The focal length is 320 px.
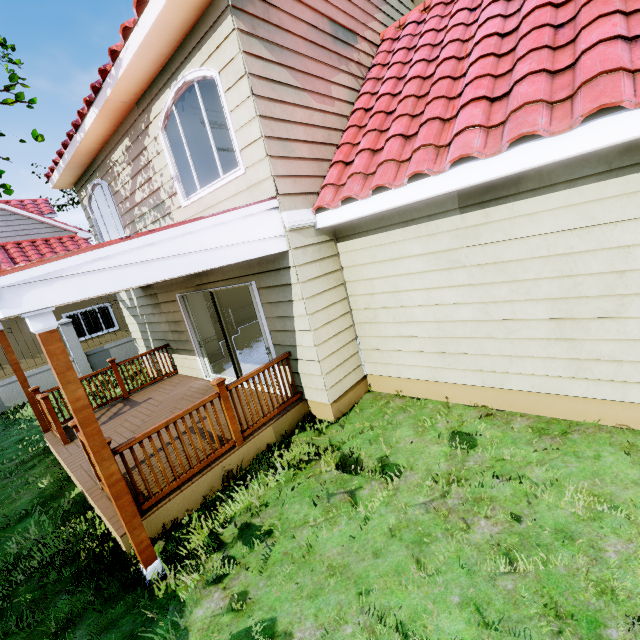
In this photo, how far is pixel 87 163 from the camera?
7.98 meters

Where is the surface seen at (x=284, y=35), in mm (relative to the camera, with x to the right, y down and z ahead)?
(-509, -4077, 4586)

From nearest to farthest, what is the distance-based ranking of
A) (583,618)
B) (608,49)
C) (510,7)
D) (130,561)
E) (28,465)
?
(583,618) → (608,49) → (130,561) → (510,7) → (28,465)

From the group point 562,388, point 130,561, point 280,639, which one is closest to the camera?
point 280,639

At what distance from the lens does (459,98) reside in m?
3.99

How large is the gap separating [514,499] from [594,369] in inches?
71.1

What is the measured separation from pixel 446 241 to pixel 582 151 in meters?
1.62

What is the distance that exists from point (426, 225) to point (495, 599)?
3.91m

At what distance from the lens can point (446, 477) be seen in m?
3.61

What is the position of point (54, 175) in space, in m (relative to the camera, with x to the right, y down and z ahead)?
(-7.10, -3.86, 8.55)

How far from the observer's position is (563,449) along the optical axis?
3578 millimetres

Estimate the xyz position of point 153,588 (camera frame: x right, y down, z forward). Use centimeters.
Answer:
(-164, 264, 314)

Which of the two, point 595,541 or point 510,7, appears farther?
point 510,7

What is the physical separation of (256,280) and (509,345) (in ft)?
12.6

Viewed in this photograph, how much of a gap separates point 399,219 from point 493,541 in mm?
3828

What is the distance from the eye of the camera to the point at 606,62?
2.76 metres

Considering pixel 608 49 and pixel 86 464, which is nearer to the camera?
pixel 608 49

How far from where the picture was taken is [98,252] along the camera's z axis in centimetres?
288

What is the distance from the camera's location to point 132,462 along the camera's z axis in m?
4.82

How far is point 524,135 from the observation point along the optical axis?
3.23 metres

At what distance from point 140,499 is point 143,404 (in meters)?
3.96

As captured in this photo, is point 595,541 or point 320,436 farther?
point 320,436

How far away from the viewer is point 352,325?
5.65m
